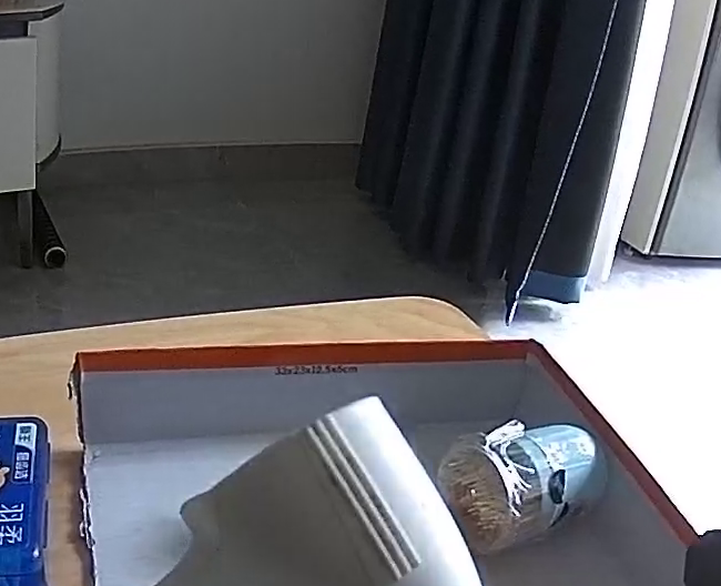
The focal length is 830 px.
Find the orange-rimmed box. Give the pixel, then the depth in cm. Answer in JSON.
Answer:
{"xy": [607, 555], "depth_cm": 33.7}

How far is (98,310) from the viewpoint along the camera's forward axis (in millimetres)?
1205

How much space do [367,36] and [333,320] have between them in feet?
4.376

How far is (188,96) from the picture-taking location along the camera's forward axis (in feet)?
5.319

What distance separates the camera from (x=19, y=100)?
1063 millimetres

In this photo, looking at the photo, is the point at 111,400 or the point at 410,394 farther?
the point at 410,394

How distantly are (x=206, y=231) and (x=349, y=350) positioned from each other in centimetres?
115.0

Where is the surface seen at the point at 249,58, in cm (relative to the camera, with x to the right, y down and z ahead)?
(-21.8, -48.0, 163.4)

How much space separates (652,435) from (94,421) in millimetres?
1006

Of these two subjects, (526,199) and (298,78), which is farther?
(298,78)

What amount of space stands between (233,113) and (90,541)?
146.5 centimetres

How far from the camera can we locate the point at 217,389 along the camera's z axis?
365 mm

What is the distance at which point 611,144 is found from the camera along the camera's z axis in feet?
4.276

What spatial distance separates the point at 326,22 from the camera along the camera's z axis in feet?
5.446

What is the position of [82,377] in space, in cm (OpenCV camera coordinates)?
(-11.9, 3.4, 34.2)

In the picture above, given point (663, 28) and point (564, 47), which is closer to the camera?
point (564, 47)

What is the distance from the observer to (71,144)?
1.561 metres

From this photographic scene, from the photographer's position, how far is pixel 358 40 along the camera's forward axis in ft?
5.609
